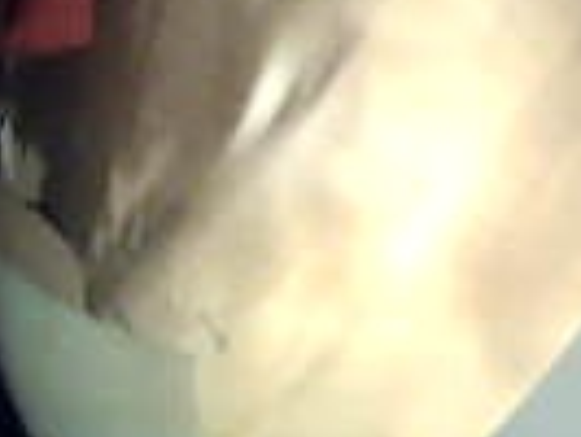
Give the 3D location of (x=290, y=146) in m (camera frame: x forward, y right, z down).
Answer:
(0.116, -0.001, -0.022)

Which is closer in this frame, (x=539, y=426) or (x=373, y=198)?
(x=373, y=198)

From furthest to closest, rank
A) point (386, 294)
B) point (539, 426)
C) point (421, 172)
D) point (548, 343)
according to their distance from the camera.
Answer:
1. point (539, 426)
2. point (548, 343)
3. point (386, 294)
4. point (421, 172)

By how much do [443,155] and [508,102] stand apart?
34mm

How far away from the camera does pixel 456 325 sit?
169mm

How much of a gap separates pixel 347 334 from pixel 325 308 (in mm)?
21

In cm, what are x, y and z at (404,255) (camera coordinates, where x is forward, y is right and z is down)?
(14.0, 4.5, 1.6)

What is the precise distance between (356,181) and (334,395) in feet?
0.420

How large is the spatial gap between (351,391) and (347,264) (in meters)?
0.090

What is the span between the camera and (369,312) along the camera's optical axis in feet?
0.512

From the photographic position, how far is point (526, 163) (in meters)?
0.117

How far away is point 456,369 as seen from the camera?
193 millimetres

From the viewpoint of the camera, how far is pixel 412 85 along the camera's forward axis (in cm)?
10.3

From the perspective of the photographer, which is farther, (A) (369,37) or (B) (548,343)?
(B) (548,343)

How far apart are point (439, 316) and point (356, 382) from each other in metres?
0.060

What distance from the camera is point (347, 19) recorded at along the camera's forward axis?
9.4 cm

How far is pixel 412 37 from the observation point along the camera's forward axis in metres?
0.094

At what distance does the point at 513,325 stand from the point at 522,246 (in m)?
0.068

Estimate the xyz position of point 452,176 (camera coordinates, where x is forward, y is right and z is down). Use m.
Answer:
(0.121, 0.060, -0.016)

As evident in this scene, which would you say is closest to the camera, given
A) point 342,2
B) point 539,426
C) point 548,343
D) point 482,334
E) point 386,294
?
point 342,2

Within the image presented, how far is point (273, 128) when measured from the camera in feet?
0.370

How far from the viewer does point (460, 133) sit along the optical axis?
4.36 inches

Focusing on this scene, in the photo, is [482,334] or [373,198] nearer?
[373,198]
